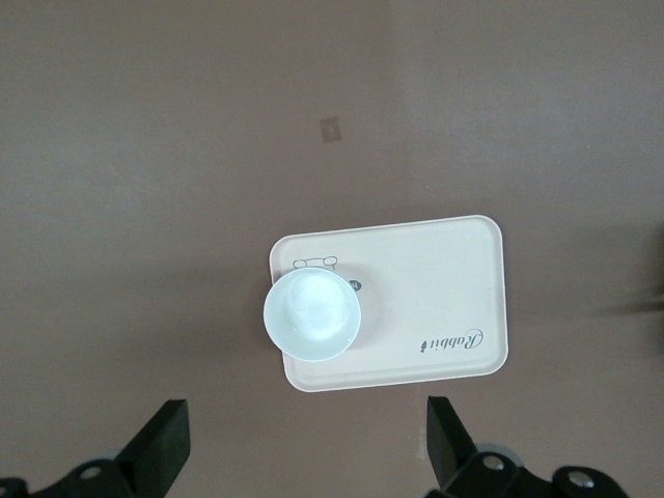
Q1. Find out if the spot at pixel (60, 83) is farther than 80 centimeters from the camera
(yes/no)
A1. No.

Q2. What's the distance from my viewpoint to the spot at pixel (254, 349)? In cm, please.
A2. Around 55.6 centimeters.

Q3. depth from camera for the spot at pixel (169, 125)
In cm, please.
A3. Around 51.5 centimeters.

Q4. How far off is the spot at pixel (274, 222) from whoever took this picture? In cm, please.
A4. Around 53.0 centimeters.

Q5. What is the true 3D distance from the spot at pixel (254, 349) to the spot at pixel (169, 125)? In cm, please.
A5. Around 31.7 centimeters.

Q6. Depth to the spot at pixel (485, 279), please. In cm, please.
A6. Around 53.2 centimeters.

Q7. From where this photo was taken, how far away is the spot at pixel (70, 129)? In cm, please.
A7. Around 51.9 centimeters.

